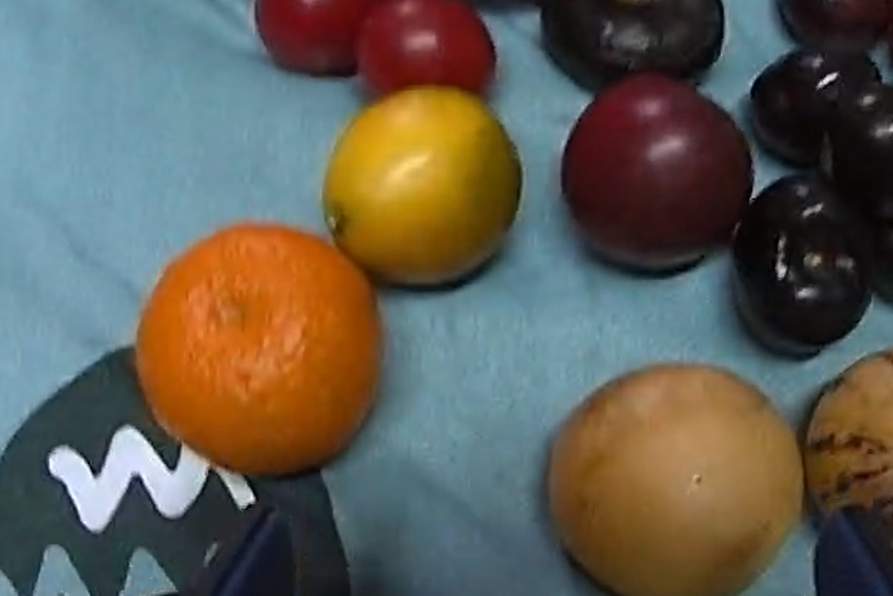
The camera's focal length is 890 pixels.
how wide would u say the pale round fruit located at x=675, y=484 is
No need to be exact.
It's about 0.04m across.
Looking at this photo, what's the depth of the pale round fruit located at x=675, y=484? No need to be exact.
I'd say 0.14m.
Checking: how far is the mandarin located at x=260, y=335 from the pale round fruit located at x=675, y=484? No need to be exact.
Best guess: 0.07m.
